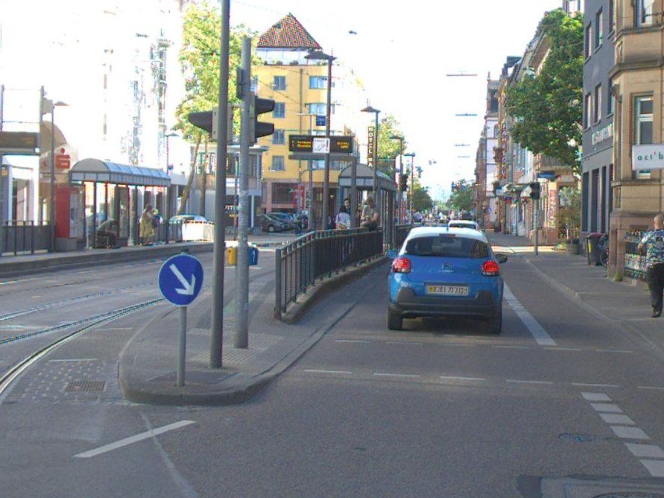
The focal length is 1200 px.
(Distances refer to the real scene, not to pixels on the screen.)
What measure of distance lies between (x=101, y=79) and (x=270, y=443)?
6427 cm

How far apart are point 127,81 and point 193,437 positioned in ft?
228

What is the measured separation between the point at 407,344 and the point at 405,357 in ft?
5.05

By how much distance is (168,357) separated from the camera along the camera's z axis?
11.6m

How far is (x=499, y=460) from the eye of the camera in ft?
22.9

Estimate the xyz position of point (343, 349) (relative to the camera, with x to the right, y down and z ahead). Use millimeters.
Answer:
(143, 1080, 13688)

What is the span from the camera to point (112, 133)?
233 ft

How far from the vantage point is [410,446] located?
725cm

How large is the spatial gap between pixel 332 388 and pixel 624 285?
2048 centimetres

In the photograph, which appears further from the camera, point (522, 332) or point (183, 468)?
point (522, 332)

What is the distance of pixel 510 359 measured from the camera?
43.1 ft

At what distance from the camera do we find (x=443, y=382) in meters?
10.8

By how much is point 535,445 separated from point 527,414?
1.37m

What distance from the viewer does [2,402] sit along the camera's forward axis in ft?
29.5

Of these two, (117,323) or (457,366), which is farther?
(117,323)

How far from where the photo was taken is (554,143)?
196ft

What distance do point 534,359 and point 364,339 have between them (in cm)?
270

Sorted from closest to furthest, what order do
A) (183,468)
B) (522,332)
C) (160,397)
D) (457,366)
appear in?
(183,468) → (160,397) → (457,366) → (522,332)

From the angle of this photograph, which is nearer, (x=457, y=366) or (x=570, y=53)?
(x=457, y=366)

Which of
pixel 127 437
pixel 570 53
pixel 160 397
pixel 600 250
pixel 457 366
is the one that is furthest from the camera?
pixel 570 53

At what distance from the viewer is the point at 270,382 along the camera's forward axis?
1035 cm

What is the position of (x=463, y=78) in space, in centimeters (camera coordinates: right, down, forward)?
(660, -822, 6037)

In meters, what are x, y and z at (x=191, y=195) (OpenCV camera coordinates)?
(-8.82, -3.22, 77.69)
